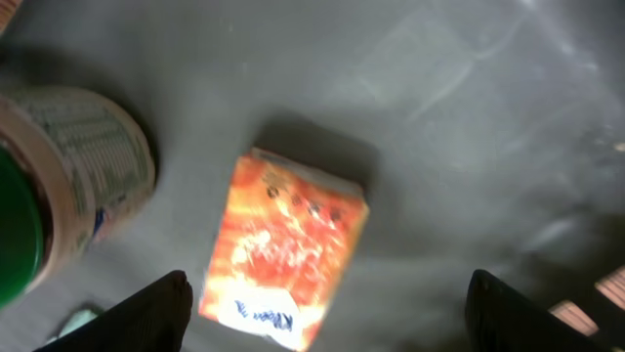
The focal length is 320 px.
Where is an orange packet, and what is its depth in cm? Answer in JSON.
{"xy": [284, 248], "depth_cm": 12.6}
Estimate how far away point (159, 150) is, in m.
0.146
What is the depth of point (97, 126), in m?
0.118
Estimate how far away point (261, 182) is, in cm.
12.2
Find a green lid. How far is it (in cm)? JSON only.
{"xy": [16, 230], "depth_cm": 8.2}
